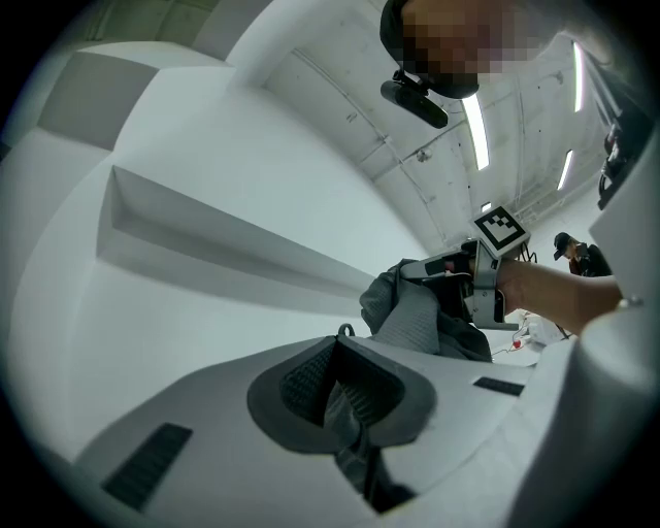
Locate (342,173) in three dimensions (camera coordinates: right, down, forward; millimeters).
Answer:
(84, -655, 1057)

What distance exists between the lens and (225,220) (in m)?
0.314

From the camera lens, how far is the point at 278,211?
0.417 metres

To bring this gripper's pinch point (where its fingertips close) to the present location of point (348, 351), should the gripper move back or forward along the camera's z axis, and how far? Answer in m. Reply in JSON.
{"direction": "back", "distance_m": 0.020}

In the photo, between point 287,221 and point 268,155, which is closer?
point 287,221

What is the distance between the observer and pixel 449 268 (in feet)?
0.598

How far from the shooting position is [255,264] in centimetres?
46.4

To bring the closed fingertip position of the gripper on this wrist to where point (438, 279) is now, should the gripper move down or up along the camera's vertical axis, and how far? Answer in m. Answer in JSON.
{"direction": "up", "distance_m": 0.028}

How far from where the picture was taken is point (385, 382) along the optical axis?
0.205 ft

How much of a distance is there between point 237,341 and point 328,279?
0.414 metres

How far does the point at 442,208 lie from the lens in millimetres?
2588

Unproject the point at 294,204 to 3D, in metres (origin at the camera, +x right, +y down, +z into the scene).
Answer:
(-0.121, -0.189, 0.484)

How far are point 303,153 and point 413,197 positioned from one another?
202.3cm

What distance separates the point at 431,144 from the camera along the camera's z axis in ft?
4.952

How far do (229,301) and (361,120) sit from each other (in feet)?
6.136

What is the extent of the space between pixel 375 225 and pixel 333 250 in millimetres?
630

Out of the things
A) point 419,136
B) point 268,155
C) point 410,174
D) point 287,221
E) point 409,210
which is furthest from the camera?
point 409,210

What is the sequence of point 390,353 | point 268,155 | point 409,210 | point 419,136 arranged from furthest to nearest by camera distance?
point 409,210, point 419,136, point 268,155, point 390,353

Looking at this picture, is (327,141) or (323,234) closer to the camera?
(323,234)

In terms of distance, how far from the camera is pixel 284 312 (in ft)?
1.532

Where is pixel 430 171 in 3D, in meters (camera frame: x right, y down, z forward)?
(1.495, -1.374, 1.929)

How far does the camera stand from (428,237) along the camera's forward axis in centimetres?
305.0

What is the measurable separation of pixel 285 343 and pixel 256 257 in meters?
0.281

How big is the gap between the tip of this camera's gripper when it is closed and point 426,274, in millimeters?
160

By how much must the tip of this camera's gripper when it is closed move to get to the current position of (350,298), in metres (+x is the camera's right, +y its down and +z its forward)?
(0.081, 0.120, 0.624)

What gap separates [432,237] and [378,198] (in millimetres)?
2243

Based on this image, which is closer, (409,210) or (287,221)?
(287,221)
